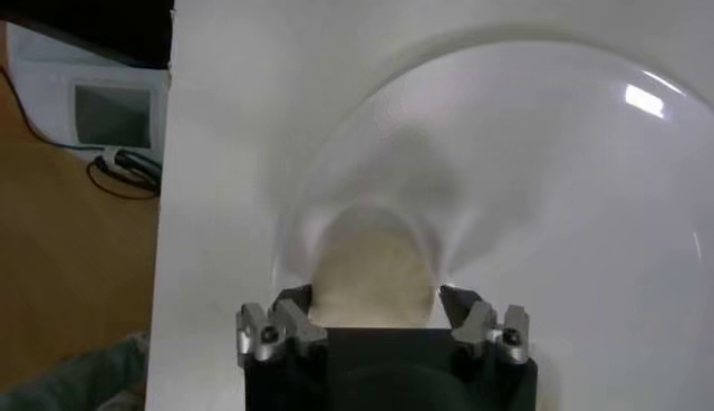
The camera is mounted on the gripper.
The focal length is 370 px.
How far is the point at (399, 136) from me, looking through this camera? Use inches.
Roughly 9.4 inches.
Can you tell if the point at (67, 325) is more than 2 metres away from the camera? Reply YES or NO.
NO.
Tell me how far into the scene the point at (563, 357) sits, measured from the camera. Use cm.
The camera is 24.8 centimetres from the point at (563, 357).
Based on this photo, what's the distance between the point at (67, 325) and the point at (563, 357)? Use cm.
Around 123.7 centimetres.
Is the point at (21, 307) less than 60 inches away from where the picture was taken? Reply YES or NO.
YES.
